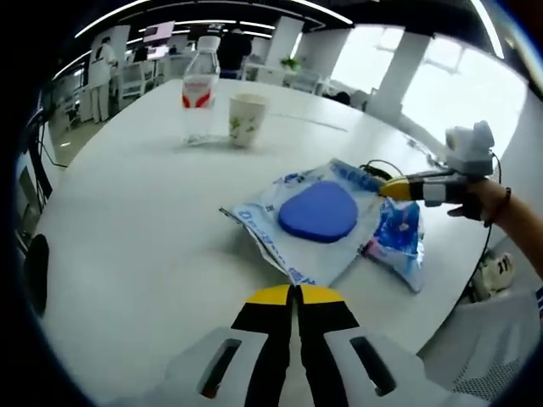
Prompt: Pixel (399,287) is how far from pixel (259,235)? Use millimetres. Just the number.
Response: 178

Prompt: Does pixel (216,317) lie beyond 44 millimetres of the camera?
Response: Yes.

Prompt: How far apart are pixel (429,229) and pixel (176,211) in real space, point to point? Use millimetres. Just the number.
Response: 435

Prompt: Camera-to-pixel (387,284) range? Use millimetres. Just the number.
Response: 175

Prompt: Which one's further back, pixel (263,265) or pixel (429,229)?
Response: pixel (429,229)

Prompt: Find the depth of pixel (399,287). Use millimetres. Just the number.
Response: 176

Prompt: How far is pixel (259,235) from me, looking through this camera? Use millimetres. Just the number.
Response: 152

